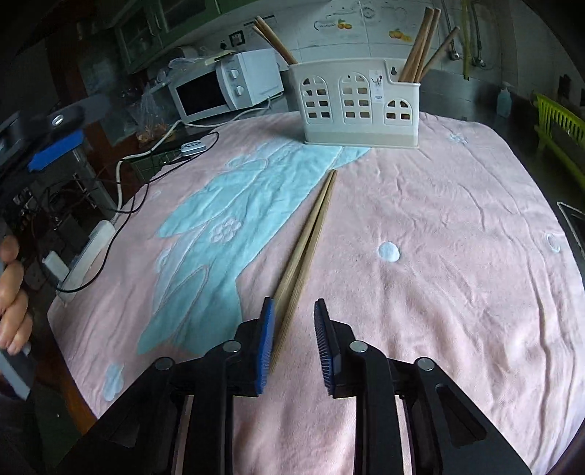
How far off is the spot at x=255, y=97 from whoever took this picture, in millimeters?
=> Maybe 738 mm.
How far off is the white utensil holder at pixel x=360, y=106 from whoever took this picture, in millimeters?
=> Maybe 271 mm.
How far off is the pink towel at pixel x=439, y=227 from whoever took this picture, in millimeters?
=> Maybe 182 mm.
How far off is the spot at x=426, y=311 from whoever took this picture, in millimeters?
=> Maybe 137 mm.
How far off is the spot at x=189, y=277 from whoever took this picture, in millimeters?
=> Maybe 211 mm.
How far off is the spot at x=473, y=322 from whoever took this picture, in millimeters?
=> Maybe 119 mm.
